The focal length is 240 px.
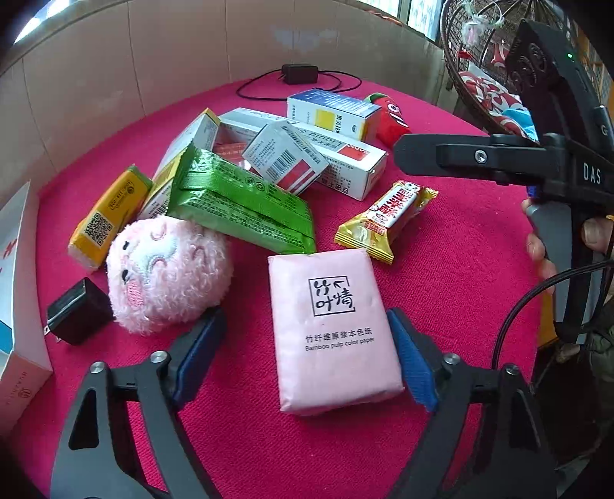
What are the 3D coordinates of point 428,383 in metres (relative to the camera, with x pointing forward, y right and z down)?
(0.063, 0.042, 0.045)

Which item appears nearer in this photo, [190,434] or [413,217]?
[190,434]

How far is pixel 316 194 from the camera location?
7.18 inches

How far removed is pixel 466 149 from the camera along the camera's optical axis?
0.073m

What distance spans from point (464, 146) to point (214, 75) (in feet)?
1.635

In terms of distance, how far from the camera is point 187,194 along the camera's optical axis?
3.97 inches

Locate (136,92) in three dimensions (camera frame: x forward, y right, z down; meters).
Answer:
(0.264, -0.294, -0.279)

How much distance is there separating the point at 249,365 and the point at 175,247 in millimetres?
67

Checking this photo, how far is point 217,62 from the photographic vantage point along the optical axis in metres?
0.345

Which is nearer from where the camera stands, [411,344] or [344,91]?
[411,344]

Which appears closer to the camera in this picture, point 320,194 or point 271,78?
point 320,194

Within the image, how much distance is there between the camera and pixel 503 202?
203 mm

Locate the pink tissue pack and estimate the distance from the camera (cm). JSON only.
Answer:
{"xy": [332, 330], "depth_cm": 9.1}

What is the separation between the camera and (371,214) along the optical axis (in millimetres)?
142

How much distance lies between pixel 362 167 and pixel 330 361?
0.132 meters

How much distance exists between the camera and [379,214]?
14.2cm

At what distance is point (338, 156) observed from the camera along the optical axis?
0.548ft

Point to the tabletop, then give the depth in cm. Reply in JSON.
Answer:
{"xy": [453, 292], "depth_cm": 13.4}

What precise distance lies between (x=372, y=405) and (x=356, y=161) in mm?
160
